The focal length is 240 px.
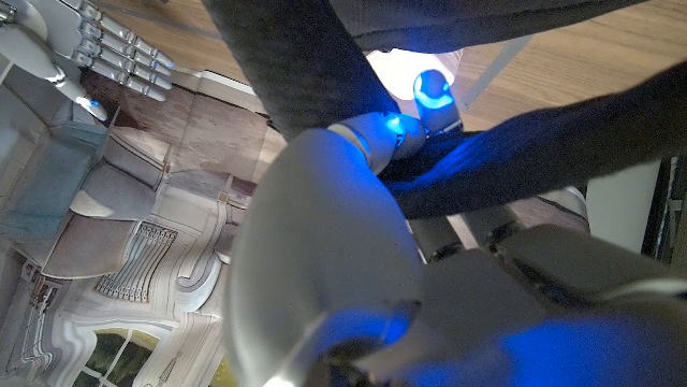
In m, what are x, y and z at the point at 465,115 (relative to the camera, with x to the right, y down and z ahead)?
(0.225, -0.153, 0.443)

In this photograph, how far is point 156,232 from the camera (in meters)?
0.65

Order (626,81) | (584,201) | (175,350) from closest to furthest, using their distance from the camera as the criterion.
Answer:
(626,81)
(584,201)
(175,350)

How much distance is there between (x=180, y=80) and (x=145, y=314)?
58.7 cm

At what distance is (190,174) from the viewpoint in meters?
0.65

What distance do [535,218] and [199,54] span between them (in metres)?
0.86

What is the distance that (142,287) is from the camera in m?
0.60

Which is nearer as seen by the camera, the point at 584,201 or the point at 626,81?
the point at 626,81

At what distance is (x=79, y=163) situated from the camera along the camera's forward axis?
0.67 metres

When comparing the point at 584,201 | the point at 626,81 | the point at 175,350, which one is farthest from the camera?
the point at 175,350

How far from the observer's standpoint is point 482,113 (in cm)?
42.0

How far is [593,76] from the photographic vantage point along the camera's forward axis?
28.4 cm

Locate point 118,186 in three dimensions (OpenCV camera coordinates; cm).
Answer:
(-59.3, -4.5, 62.5)

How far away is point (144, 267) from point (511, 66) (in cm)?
86.0

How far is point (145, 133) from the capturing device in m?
0.63

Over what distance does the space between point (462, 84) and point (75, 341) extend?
1.07 meters

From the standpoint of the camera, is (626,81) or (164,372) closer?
(626,81)

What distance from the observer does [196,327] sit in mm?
667

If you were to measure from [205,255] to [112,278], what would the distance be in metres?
0.25

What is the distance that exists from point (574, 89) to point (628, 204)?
1.37m

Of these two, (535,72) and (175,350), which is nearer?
(535,72)

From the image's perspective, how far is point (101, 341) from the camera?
66.8 centimetres

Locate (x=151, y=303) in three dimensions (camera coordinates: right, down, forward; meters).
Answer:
(-0.501, 0.235, 0.620)
